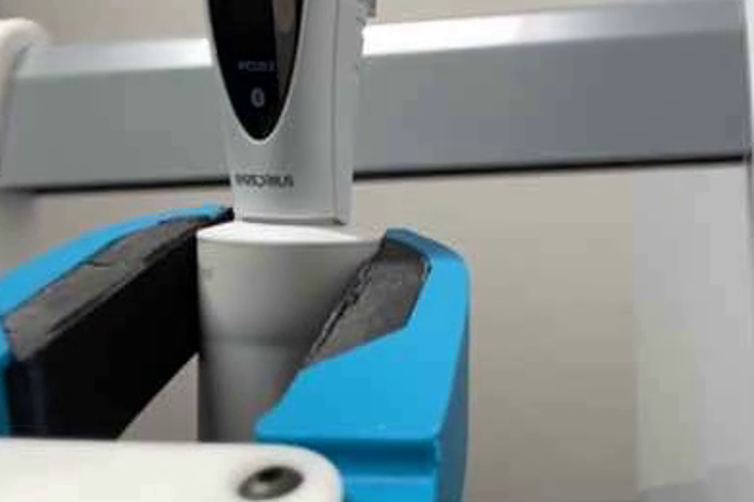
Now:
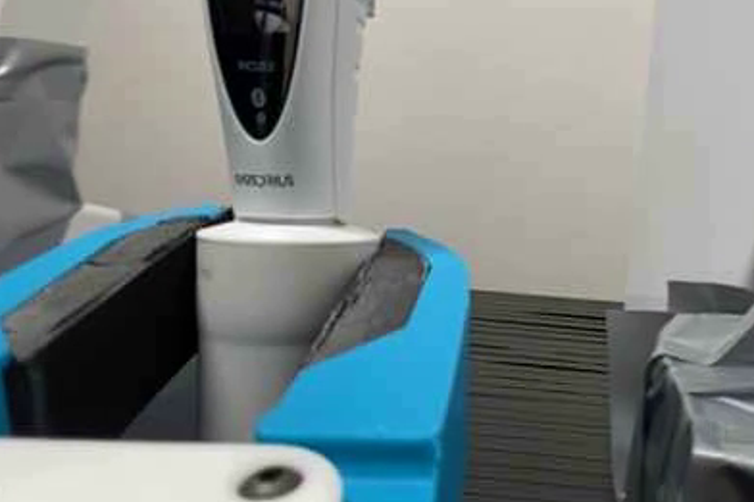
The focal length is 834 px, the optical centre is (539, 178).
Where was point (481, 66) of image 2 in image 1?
[487, 247]
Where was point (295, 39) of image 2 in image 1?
moved
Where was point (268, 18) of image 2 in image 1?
moved
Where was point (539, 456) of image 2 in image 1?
out of view
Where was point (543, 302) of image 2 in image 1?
out of view
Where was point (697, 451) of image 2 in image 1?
out of view
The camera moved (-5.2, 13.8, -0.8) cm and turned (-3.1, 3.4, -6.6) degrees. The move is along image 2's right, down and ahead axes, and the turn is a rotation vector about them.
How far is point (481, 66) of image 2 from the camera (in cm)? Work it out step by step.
Same point in image 1: (487, 247)
Lens distortion: small
Corrected for the turn = (487, 247) rotated by (3.1, -3.4, 6.6) degrees = (432, 193)
Shift in y = 193 − 66 = 127 px
Pixels from centre = 193 − 178 = 15 px
Depth = (focal length × move down − pixels from centre × move ahead) / shift = (834 × 13.8 − 15 × (-0.8)) / 127 = (11509.2 − (-12)) / 127 = 11521.2 / 127 = 90.7 cm
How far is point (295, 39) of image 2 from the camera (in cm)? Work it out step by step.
Same point in image 1: it moved, so can't triangulate
Estimated depth ≈ 11.8 cm
